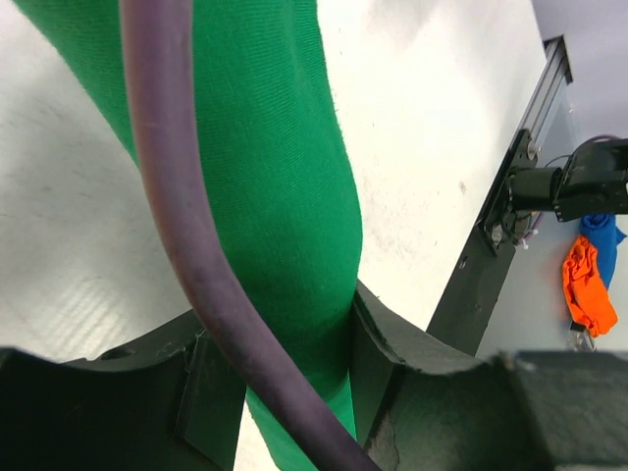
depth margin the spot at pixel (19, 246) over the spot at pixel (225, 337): 119 millimeters
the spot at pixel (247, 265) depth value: 96 millimeters
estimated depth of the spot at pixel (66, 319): 209 millimeters
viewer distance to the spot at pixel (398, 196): 396 millimeters
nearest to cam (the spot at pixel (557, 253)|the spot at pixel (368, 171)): The spot at pixel (368, 171)
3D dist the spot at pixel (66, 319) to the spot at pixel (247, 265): 168 millimeters
